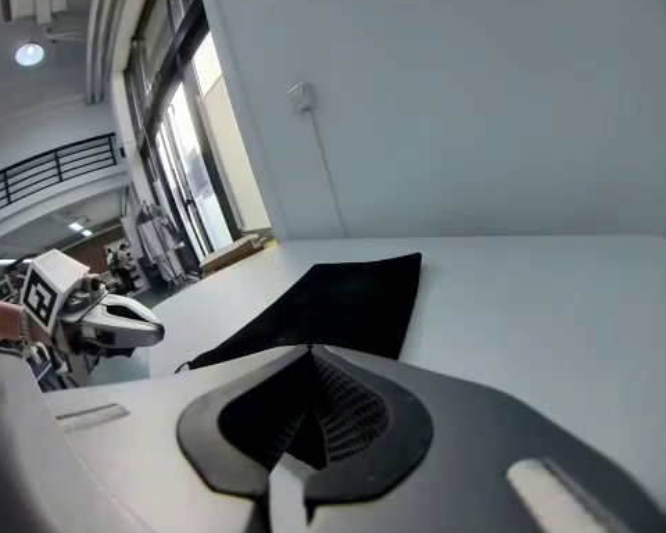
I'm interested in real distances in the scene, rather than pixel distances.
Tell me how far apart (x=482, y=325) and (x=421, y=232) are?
434 mm

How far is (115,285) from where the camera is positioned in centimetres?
308.2

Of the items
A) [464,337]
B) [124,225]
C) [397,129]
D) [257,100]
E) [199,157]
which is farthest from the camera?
[124,225]

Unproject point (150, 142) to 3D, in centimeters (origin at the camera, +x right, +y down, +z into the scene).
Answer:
(-285.4, -190.8, 221.2)

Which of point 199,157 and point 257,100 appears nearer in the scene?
point 257,100

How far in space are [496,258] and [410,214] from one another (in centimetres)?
31.6

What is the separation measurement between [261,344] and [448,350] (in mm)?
236

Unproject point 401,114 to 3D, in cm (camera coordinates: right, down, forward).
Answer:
(19.6, -40.1, 47.0)

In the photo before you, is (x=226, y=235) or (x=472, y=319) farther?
(x=226, y=235)

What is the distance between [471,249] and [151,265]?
4.29 meters

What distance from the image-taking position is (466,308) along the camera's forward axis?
0.821 feet

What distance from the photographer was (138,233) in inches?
98.63

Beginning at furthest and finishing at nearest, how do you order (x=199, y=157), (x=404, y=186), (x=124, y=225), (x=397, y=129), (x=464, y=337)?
1. (x=124, y=225)
2. (x=199, y=157)
3. (x=404, y=186)
4. (x=397, y=129)
5. (x=464, y=337)

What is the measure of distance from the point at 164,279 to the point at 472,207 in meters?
4.38

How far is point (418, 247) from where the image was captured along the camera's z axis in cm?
45.6

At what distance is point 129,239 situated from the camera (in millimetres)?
3161

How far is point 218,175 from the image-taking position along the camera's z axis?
61.78 inches

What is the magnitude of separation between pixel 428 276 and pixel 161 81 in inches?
119.63

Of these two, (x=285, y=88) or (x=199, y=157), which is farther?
(x=199, y=157)

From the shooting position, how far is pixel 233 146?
134.8 centimetres

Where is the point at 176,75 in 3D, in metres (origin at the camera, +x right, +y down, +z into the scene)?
(-1.536, -1.897, 1.235)

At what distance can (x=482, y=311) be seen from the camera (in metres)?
0.24

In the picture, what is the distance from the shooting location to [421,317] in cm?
26.3
